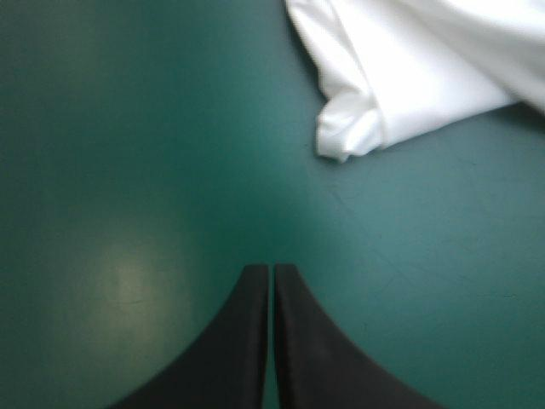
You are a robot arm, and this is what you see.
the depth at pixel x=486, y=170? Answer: 27.8 cm
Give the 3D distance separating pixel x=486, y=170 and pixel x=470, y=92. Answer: 5.2 cm
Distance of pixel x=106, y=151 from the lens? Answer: 29.4 cm
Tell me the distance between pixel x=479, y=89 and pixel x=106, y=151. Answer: 25.4 cm
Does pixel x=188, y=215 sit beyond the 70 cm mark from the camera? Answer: No
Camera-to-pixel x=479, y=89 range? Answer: 27.8 cm
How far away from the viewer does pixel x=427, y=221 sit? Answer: 28.0 cm
